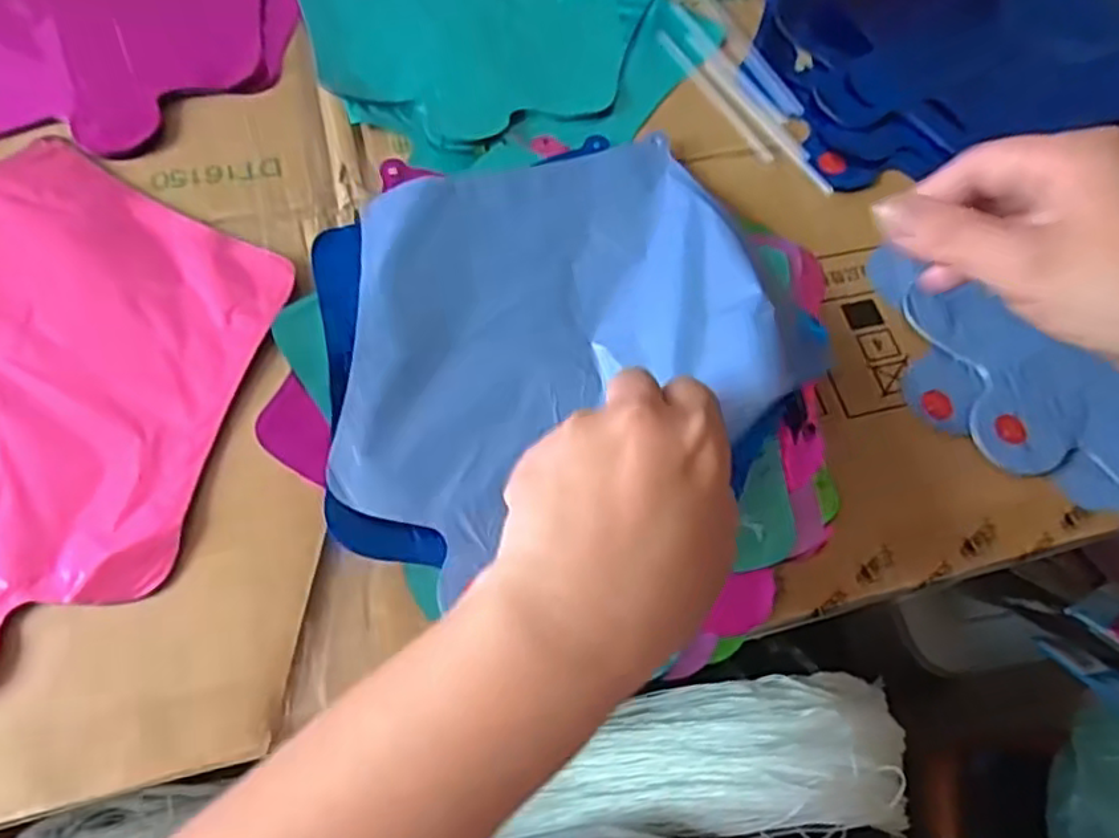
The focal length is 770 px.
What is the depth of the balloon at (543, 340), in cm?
35.3
